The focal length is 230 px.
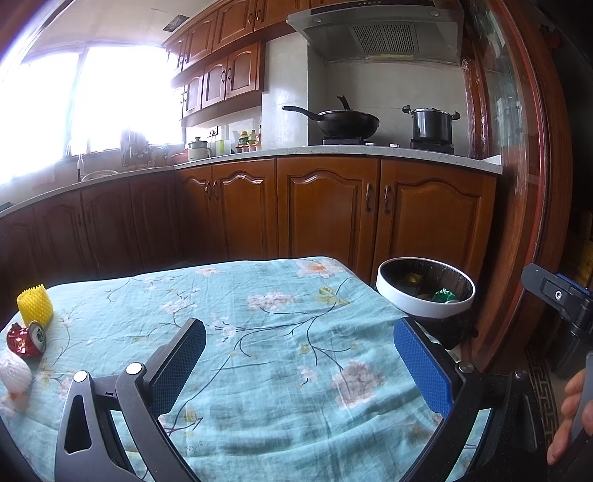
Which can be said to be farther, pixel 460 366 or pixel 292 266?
pixel 292 266

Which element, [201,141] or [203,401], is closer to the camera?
[203,401]

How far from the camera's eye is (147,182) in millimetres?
1163

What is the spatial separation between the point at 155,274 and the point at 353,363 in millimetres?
444

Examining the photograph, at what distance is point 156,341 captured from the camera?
0.254 m

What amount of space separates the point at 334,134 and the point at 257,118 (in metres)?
0.855

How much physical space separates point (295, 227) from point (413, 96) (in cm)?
105.0

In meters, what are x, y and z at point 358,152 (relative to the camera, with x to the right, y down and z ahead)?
(0.218, -0.377, 0.763)

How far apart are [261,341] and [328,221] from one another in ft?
2.356

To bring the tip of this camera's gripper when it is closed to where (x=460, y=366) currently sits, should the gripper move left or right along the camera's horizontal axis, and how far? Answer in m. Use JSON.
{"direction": "right", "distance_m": 0.060}

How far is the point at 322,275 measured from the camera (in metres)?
0.444

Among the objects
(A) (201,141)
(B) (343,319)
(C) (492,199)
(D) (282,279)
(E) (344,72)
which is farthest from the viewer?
(A) (201,141)

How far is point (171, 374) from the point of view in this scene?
6.8 cm

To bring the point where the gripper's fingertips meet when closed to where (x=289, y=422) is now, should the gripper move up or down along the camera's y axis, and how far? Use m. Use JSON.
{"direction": "down", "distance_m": 0.116}

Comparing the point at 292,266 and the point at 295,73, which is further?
the point at 295,73

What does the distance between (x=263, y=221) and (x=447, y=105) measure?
1.260 m

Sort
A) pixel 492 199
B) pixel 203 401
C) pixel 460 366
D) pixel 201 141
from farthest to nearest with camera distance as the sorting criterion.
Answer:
pixel 201 141
pixel 492 199
pixel 203 401
pixel 460 366

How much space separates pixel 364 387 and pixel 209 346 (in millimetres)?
191

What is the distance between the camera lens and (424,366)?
75 millimetres

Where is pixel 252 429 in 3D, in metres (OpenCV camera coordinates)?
(-0.041, 0.155, 0.157)

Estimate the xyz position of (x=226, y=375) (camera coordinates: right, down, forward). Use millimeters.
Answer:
(-80, 132, 217)

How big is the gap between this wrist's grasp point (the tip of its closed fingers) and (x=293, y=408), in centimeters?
12.2

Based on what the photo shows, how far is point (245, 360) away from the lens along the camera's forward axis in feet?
0.796

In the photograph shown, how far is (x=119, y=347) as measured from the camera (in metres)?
0.226

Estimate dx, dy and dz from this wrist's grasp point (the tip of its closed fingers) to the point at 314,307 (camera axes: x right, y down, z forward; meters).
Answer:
(0.023, 0.045, 0.217)

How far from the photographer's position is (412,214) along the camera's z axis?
2.471ft

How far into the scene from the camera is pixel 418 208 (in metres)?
0.735
